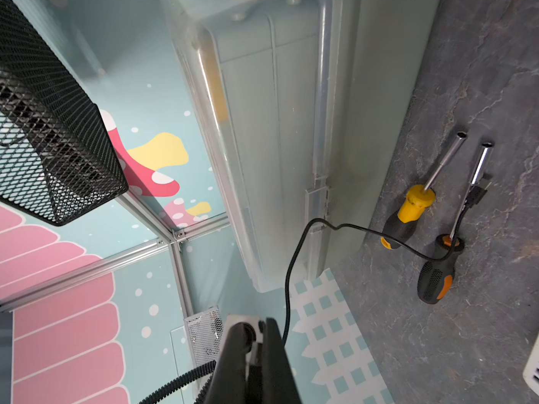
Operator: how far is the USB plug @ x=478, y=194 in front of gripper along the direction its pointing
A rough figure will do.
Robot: The gripper's remaining advance to be level with the USB plug @ x=478, y=194 is 15 centimetres.
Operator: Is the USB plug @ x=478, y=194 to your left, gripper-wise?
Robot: No.
